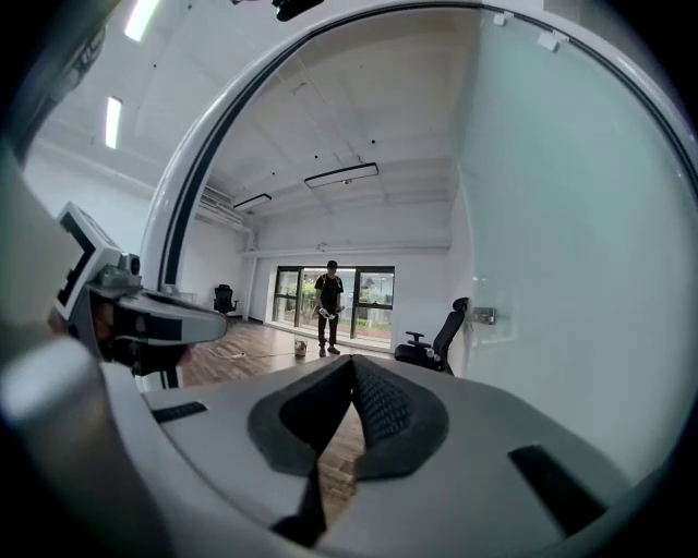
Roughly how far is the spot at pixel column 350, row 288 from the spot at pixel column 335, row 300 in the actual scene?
Roughly 4 feet.
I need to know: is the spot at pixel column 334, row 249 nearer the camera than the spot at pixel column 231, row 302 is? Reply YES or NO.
YES.
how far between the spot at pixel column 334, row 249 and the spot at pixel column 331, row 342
Somewhere around 6 feet.
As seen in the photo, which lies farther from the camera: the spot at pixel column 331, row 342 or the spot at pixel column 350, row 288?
It would be the spot at pixel column 350, row 288.
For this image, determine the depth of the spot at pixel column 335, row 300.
The depth is 10 feet.
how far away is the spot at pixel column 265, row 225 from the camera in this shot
That's 17 feet.
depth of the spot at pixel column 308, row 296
Looks like 15 feet.
